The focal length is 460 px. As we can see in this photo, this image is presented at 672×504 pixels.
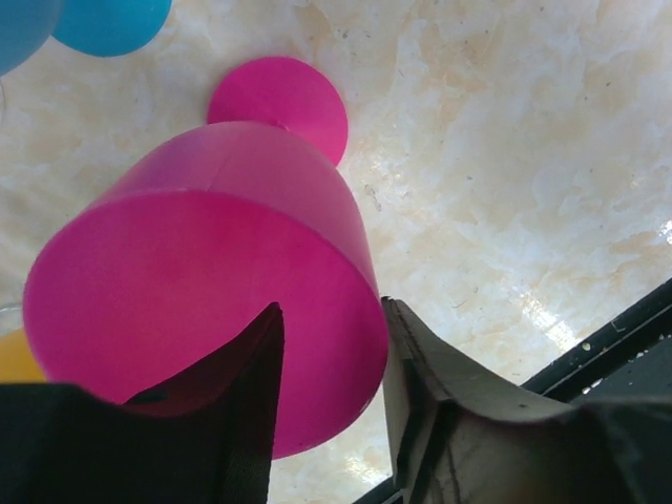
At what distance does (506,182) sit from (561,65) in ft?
0.22

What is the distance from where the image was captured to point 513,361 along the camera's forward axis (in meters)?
0.33

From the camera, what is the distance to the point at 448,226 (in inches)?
10.89

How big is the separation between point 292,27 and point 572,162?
0.17 metres

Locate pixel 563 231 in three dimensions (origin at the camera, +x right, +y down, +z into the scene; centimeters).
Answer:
(14.2, -1.3, 28.2)

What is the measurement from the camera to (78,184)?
0.839 feet

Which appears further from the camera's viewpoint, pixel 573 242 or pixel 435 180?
pixel 573 242

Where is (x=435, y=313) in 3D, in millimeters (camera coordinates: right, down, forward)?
(67, 41, 307)

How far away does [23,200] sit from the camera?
0.26 m

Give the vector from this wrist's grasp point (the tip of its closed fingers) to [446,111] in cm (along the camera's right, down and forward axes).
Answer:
(5.9, -9.5, 9.5)

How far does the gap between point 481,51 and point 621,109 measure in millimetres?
88

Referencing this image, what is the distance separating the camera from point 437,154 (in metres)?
0.26

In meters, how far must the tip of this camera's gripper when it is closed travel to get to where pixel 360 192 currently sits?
0.13

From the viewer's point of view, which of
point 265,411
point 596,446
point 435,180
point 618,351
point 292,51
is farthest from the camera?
point 618,351

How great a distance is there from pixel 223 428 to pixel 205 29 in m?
0.21

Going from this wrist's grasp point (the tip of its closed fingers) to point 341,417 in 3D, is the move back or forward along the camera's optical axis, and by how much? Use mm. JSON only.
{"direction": "back", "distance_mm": 28}

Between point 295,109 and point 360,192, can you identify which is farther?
point 360,192

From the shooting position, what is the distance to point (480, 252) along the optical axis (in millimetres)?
286

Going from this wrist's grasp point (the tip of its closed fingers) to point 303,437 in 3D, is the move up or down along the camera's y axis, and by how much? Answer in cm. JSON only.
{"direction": "down", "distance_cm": 3.1}

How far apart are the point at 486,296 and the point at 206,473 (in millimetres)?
270

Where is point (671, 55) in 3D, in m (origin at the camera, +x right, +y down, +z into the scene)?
(0.176, -0.103, 0.235)

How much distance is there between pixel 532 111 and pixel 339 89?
0.11 metres

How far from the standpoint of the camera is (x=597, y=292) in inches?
11.97

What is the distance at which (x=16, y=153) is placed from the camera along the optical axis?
0.25m

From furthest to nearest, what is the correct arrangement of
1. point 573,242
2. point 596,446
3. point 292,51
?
point 573,242 → point 292,51 → point 596,446

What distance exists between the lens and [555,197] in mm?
271

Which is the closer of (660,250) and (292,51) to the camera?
(292,51)
